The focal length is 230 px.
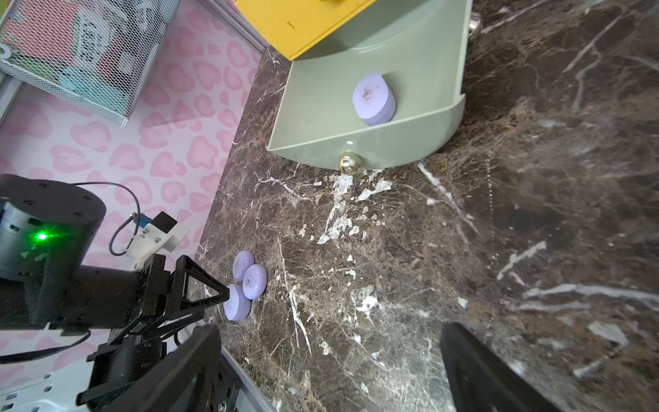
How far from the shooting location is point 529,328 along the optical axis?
152mm

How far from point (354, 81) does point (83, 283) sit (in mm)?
361

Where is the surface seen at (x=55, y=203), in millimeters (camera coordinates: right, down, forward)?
(-210, -3, 178)

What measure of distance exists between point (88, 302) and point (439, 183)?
0.34m

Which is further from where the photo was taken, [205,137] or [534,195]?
[205,137]

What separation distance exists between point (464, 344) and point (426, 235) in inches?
5.65

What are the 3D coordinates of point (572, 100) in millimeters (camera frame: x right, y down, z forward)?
(182, -73, 170)

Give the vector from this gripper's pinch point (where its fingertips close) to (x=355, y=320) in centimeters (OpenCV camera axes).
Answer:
(2.9, 5.9, 14.4)

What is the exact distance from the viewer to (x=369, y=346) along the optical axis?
221 millimetres

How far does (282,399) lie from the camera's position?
275mm

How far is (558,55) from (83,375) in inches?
22.37

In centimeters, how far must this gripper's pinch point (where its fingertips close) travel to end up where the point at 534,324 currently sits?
14.7

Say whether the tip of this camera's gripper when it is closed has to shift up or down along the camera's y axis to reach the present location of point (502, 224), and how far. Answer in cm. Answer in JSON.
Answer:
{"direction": "up", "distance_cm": 3.8}

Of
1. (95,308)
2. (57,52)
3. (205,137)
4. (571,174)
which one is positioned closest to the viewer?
(571,174)

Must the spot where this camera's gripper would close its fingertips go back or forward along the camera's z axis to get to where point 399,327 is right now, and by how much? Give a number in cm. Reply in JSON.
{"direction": "forward", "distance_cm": 11.2}

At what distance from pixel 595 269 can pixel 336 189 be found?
0.24m

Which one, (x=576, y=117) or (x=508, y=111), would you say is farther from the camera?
(x=508, y=111)

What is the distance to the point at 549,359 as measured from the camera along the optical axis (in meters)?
0.14

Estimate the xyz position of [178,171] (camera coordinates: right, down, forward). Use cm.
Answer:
(-40.2, -9.0, 62.7)

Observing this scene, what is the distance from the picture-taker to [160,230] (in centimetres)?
29.3

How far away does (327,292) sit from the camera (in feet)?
0.90

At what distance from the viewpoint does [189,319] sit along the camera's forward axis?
11.58 inches

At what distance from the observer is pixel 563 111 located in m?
0.17

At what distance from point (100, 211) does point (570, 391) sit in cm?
35.7

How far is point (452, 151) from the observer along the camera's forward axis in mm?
220

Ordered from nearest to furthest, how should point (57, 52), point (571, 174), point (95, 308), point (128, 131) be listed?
point (571, 174) < point (95, 308) < point (57, 52) < point (128, 131)

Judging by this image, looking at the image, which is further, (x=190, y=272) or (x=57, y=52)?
(x=57, y=52)
